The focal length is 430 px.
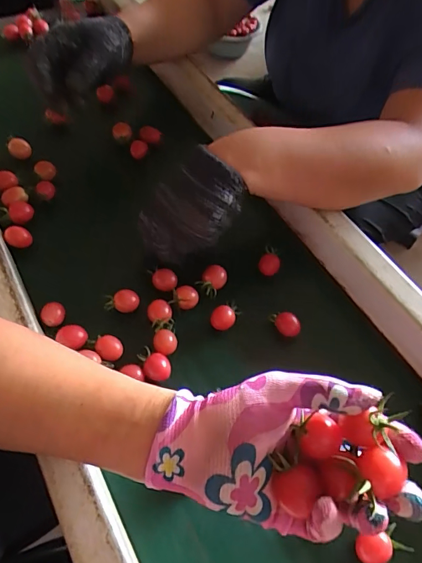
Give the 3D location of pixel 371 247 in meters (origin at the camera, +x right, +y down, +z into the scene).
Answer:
(0.169, -0.036, 0.449)

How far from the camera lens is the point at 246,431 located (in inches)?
9.95

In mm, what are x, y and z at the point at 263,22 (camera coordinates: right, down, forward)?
(274, -1337, 2212)

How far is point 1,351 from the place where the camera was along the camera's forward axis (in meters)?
0.303

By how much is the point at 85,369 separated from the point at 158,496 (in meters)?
0.137

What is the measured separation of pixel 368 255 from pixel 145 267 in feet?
0.781

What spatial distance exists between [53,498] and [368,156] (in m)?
0.416

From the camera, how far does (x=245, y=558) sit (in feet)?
1.110

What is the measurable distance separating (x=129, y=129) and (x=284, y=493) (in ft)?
1.686

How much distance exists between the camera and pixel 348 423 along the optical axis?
0.824 feet

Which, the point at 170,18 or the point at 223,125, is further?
the point at 170,18

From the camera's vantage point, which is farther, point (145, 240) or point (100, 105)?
point (100, 105)

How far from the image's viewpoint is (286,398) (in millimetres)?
256

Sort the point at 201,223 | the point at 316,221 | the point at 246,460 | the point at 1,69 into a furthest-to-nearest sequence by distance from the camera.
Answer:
the point at 1,69
the point at 316,221
the point at 201,223
the point at 246,460

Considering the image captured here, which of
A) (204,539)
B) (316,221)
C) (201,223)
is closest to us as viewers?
(204,539)

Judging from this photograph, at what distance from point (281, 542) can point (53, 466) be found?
0.624 feet

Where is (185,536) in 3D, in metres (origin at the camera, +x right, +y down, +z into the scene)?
(-0.021, 0.204, 0.343)

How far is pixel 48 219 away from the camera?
567mm

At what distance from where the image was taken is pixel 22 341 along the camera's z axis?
31.6cm

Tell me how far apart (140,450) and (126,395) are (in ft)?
0.118

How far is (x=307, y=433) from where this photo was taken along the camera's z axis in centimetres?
25.9

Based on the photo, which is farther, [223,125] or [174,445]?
[223,125]

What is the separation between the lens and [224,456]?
0.824 feet
